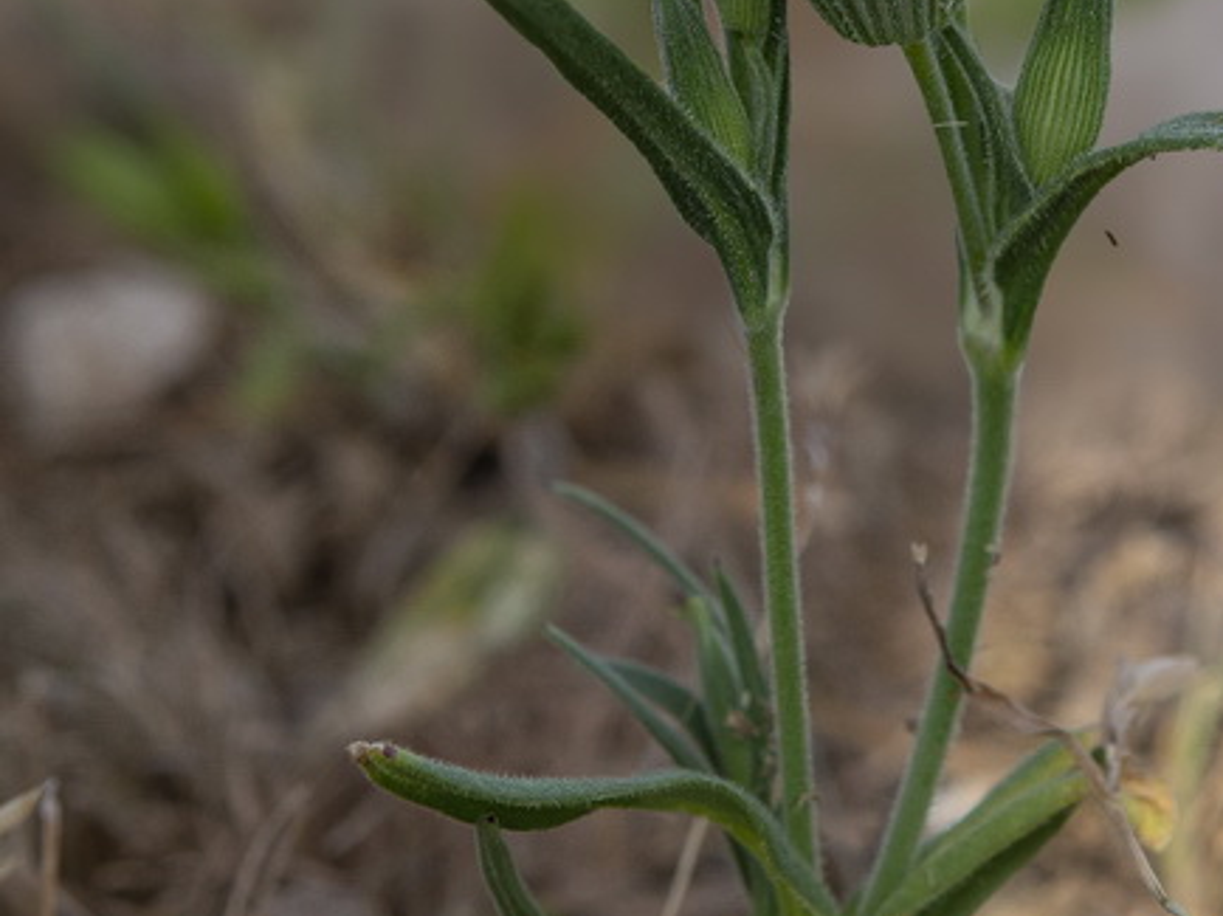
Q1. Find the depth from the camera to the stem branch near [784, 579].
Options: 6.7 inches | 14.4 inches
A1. 6.7 inches

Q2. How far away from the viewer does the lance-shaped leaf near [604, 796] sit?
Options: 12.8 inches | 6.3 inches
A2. 6.3 inches

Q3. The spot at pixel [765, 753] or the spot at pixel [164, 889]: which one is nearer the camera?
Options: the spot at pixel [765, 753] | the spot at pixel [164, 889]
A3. the spot at pixel [765, 753]

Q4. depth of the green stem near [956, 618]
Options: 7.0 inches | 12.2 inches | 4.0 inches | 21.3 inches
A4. 7.0 inches

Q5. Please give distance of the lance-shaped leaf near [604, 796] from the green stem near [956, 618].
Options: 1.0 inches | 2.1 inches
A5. 1.0 inches

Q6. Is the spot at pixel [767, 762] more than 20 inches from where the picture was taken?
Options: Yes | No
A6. No

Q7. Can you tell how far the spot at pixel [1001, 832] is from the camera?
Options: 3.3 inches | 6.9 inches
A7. 6.9 inches

